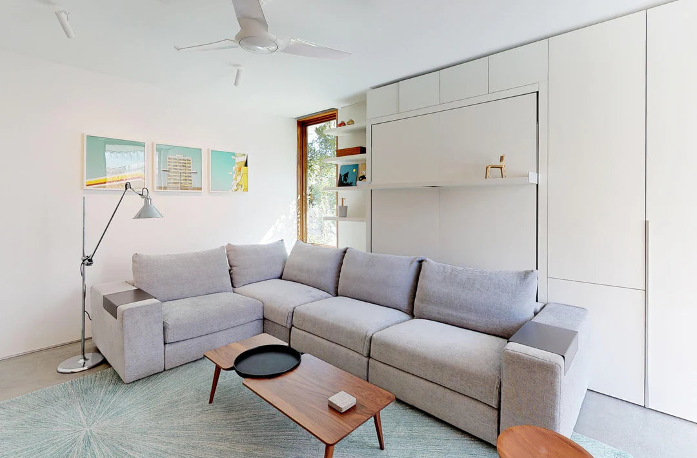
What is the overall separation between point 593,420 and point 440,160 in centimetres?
218

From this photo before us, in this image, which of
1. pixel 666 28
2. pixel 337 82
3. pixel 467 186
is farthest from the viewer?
pixel 337 82

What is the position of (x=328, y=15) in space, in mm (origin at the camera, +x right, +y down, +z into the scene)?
(-129, -1397, 2271)

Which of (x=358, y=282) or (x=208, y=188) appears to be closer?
(x=358, y=282)

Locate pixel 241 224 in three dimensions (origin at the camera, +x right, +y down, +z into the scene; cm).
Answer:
(-138, -5, 446)

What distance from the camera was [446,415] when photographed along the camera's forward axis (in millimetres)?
2020

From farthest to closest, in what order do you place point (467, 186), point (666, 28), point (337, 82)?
point (337, 82), point (467, 186), point (666, 28)

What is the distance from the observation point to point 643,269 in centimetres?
223

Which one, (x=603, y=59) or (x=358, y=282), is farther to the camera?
(x=358, y=282)

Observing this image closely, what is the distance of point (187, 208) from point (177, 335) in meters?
1.72

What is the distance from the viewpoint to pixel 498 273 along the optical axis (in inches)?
97.9

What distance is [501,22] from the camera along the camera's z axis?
2.35 metres

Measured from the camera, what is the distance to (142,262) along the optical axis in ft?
10.1

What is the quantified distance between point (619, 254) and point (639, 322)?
0.45 metres

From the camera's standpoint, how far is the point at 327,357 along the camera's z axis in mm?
2682

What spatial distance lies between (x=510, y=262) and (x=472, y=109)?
1.31 meters

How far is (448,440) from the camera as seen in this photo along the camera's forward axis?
192 centimetres

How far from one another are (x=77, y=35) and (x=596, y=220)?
12.9 feet

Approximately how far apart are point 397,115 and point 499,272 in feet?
6.07

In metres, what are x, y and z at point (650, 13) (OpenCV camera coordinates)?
(1.89, -1.34, 2.17)

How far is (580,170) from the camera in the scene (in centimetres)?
245

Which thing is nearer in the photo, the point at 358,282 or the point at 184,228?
the point at 358,282

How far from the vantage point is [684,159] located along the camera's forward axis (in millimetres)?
2096
